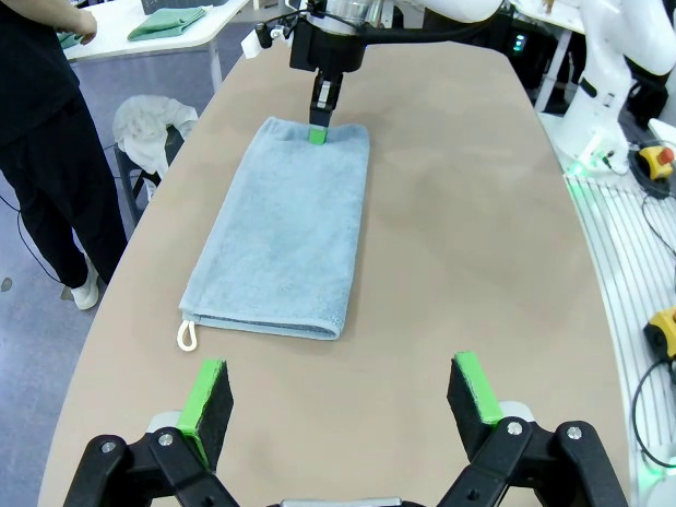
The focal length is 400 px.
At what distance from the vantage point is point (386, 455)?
0.318 meters

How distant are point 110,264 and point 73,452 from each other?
927 mm

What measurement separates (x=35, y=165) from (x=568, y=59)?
9.684ft

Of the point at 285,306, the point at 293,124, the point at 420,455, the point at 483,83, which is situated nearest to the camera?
the point at 420,455

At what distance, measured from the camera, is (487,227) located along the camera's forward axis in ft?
1.584

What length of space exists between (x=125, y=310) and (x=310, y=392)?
8.88 inches

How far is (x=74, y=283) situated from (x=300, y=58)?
4.176ft

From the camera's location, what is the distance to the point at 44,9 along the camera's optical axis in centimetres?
53.3

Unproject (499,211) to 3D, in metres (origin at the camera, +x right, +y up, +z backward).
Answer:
(0.218, 0.057, -0.502)

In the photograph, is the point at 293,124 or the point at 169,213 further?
the point at 293,124

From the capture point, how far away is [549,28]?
2.101 metres

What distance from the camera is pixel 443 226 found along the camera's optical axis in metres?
0.480

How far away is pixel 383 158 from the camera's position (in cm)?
55.6

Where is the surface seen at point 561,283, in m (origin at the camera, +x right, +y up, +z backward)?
(0.275, -0.036, -0.433)

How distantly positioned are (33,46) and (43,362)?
1203 millimetres

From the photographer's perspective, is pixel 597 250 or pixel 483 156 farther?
pixel 597 250

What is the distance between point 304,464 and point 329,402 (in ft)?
0.207

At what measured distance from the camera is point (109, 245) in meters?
1.038

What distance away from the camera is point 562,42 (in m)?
1.648

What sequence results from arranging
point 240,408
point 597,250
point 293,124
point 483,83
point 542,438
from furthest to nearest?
1. point 483,83
2. point 597,250
3. point 293,124
4. point 240,408
5. point 542,438

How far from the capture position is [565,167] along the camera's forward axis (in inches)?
30.54

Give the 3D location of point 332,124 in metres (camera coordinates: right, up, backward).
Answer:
(-0.009, 0.205, -0.604)

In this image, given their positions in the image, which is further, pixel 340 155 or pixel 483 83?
pixel 483 83
